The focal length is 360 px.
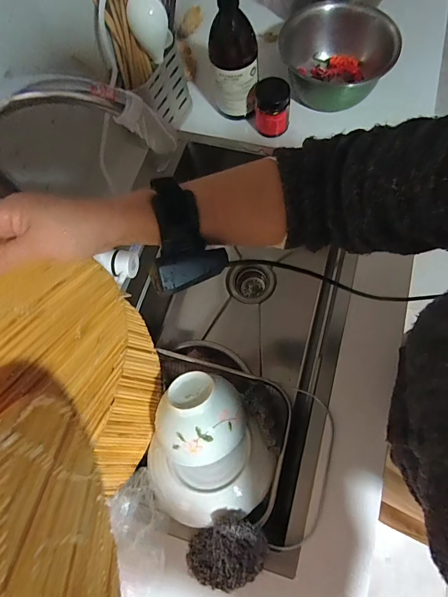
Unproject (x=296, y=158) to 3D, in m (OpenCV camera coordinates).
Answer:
(0.065, -0.125, 0.311)

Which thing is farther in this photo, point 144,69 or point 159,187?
point 144,69

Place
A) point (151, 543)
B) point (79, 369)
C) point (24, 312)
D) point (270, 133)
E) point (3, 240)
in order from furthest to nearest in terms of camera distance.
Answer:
point (270, 133), point (151, 543), point (79, 369), point (24, 312), point (3, 240)

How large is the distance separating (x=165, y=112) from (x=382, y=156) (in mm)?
552

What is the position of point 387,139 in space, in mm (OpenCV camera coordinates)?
(127, -123, 264)

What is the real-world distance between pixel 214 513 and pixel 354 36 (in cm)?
88.4

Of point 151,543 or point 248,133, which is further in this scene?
point 248,133

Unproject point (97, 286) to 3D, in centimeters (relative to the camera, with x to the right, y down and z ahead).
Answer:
(-14.1, -1.4, 41.6)

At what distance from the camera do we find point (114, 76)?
60.5 cm

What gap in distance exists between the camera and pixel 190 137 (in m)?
0.727

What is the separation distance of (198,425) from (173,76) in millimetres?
599

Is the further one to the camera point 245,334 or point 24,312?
point 245,334

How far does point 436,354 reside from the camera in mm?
280

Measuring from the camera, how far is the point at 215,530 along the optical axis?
0.491 meters

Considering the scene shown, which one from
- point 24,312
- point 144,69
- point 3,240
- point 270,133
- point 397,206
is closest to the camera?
point 397,206

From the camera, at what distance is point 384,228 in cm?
28.0

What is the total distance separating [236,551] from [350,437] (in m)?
0.213

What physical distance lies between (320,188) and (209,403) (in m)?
0.332

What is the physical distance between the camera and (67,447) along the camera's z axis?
34.3 centimetres

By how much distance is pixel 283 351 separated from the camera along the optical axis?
1174 mm

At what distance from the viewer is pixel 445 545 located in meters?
0.255

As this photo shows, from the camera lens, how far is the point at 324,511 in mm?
511

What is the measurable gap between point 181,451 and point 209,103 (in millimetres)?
678
